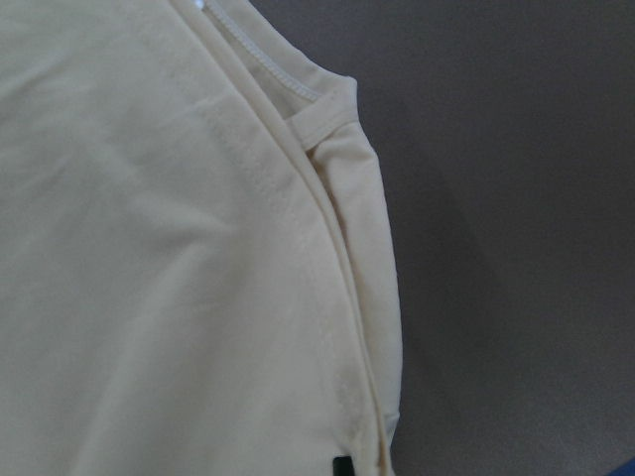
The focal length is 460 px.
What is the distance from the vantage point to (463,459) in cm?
20.5

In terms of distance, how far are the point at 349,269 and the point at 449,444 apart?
0.308 ft

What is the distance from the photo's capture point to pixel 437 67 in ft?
0.691

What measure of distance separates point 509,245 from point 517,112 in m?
0.062

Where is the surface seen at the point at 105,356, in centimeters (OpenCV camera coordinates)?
(-9.0, 5.1, 19.3)

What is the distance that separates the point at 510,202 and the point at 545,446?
0.112 meters

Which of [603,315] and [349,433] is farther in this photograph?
[603,315]

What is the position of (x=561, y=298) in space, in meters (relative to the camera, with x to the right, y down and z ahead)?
(0.111, 0.029, 0.209)

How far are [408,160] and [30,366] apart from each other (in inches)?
7.34

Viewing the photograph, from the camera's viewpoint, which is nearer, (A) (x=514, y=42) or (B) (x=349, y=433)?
(B) (x=349, y=433)

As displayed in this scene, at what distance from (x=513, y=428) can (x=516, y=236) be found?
8.7 cm

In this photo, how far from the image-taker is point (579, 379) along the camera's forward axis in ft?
0.685

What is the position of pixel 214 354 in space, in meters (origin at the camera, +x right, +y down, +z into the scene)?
(-0.044, 0.050, 0.193)

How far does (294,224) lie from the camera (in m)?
0.196

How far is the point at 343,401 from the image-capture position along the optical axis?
6.74 inches

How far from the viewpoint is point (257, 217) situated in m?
0.198

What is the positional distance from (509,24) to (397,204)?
100 millimetres

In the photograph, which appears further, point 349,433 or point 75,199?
point 75,199

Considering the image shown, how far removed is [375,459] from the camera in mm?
165

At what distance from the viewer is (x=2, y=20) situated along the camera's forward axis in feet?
0.653

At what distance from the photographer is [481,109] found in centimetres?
21.1
